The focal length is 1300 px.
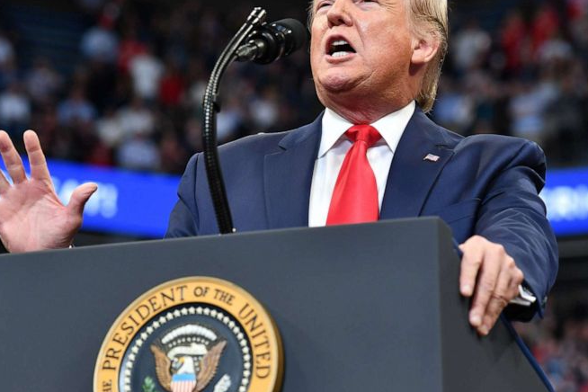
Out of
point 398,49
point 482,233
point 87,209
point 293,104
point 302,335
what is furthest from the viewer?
point 293,104

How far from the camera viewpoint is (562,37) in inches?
485

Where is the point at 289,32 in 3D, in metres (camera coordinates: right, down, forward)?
(-0.01, -0.24, 1.88)

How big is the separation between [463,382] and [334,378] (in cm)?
14

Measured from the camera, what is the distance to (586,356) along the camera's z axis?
29.7 ft

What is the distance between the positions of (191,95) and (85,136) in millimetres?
1529

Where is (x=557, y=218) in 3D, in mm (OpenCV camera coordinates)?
(2236, 194, 11133)

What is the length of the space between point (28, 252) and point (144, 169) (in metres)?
9.67

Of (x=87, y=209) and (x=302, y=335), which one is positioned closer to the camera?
(x=302, y=335)

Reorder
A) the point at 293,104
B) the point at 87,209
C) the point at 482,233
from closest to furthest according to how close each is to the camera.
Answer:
the point at 482,233 < the point at 87,209 < the point at 293,104

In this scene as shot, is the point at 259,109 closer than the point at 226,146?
No

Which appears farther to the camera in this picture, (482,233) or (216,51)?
(216,51)

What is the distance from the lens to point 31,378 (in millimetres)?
1552

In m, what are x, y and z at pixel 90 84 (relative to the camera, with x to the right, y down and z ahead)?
(-1.93, -1.06, 12.22)

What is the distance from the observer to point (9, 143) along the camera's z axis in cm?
184

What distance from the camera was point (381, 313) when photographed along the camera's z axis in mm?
1418

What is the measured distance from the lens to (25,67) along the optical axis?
12.7m

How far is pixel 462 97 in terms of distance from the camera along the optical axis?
39.0 feet

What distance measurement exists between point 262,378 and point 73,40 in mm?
13492

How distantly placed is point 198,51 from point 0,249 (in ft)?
11.4

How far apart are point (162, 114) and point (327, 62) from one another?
33.5 ft

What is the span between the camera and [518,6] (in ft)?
47.9

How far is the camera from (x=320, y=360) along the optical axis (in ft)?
4.66
